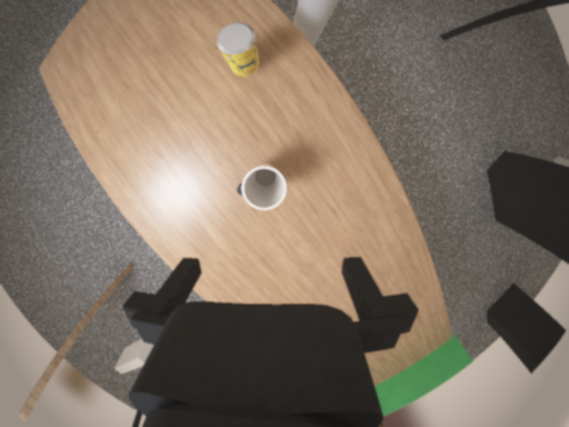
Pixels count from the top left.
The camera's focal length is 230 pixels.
Query: How much more depth does the point at (x=493, y=126) have than the cup near (x=263, y=187)? In mm, please. Digits only.
Result: 678
Query: What distance separates the point at (x=493, y=126) from the cup near (x=263, y=187)? In mm, please. Digits only.
Result: 1879
Query: Estimate the distance from the camera to the point at (x=423, y=67). In mm, please. Digits only.
Result: 986
Query: The can near (x=239, y=48) vs the point at (x=351, y=170), which is nearer the lens?
Result: can near (x=239, y=48)
Query: the depth at the point at (x=133, y=224)? In mm, please. Digits only.
Result: 452
